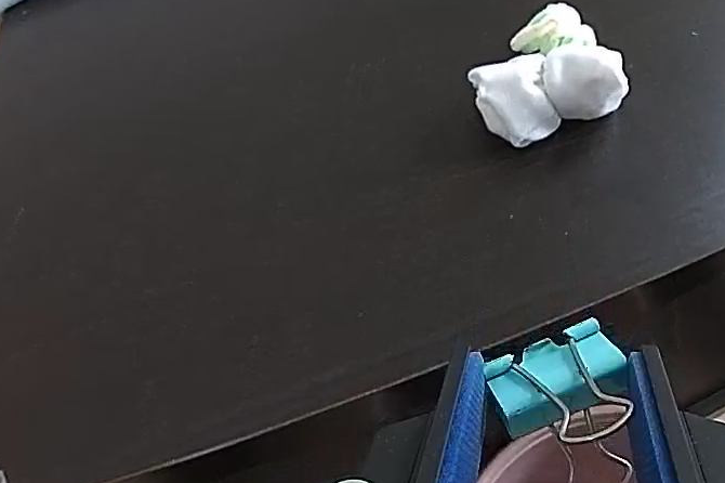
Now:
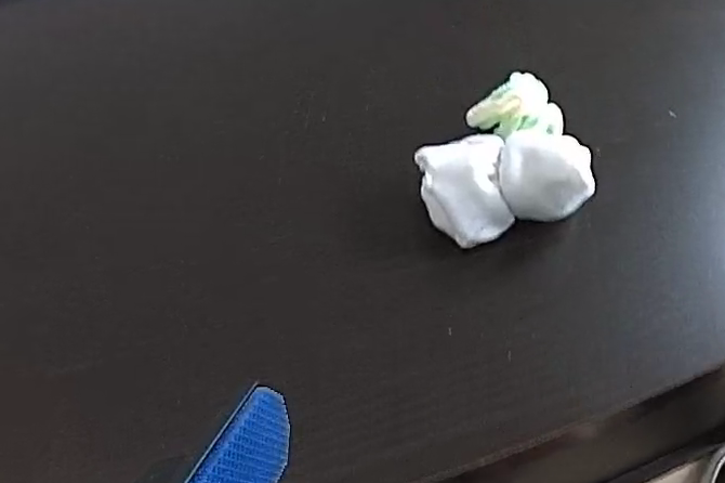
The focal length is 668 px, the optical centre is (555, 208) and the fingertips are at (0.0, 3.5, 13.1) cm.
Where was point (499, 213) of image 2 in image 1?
[547, 115]
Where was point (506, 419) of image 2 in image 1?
[567, 287]
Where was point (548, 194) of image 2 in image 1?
[588, 92]
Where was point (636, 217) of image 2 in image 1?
[670, 116]
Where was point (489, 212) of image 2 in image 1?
[538, 114]
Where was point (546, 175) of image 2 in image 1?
[585, 76]
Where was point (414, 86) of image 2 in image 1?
[461, 28]
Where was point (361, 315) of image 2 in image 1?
[431, 213]
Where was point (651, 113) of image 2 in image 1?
[676, 34]
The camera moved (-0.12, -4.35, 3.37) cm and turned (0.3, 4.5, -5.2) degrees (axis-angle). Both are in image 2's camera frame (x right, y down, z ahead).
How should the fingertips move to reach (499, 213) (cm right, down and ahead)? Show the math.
In image 1: (547, 115)
Lens distortion: small
Corrected for the turn = (547, 115) rotated by (-0.3, -4.5, 5.2) degrees = (503, 116)
Shift in y = 116 − 213 = -97 px
Pixels from centre = 116 − 208 = -92 px
Depth = (focal length × move down − pixels from centre × move ahead) ÷ shift = (668 × (-4.35) − (-92) × 3.37) ÷ (-97) = (-2905.8 − (-310.04)) ÷ (-97) = -2595.76 ÷ (-97) = 26.8 cm
Right of the camera = (x − centre x) × depth ÷ focal length = (499 − 555) × 26.8 ÷ 668 = -2.2 cm
Down from the camera = (y − centre y) × depth ÷ focal length = (213 − 208) × 26.8 ÷ 668 = 0.2 cm
From the fingertips = (right, down, depth) − fingertips = (-2.2, 0.2, 26.8) − (0.0, 3.5, 13.1) = (-2.2, -3.3, 13.7) cm
Would closing now pinch that exact spot? no
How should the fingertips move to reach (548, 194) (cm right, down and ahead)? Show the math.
In image 1: (588, 92)
Lens distortion: small
Corrected for the turn = (588, 92) rotated by (-0.3, -4.5, 5.2) degrees = (546, 97)
Shift in y = 97 − 194 = -97 px
Pixels from centre = 97 − 208 = -111 px
Depth = (focal length × move down − pixels from centre × move ahead) ÷ shift = (668 × (-4.35) − (-111) × 3.37) ÷ (-97) = (-2905.8 − (-374.07)) ÷ (-97) = -2531.73 ÷ (-97) = 26.1 cm
Right of the camera = (x − centre x) × depth ÷ focal length = (548 − 555) × 26.1 ÷ 668 = -0.3 cm
Down from the camera = (y − centre y) × depth ÷ focal length = (194 − 208) × 26.1 ÷ 668 = -0.5 cm
From the fingertips = (right, down, depth) − fingertips = (-0.3, -0.5, 26.1) − (0.0, 3.5, 13.1) = (-0.3, -4.0, 13.0) cm
Would closing now pinch that exact spot? no
